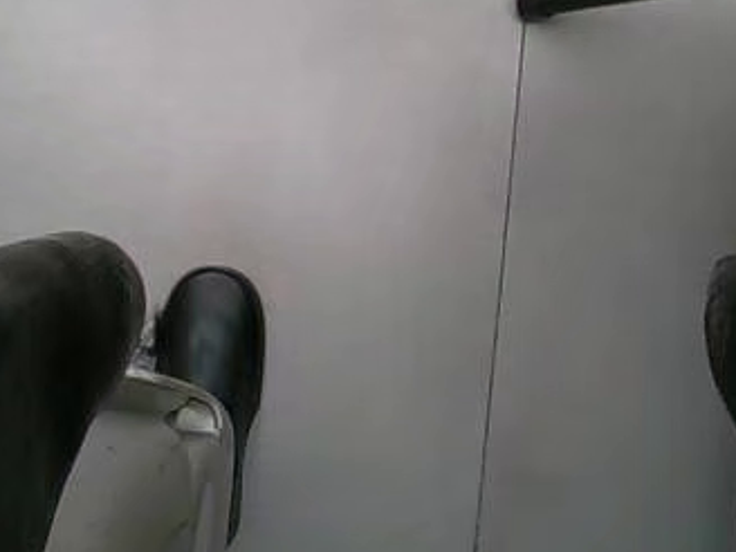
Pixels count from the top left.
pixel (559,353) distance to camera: 653mm
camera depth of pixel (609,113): 639mm
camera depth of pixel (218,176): 612mm
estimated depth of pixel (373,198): 628mm
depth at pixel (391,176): 628mm
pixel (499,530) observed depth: 668mm
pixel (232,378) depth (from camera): 589mm
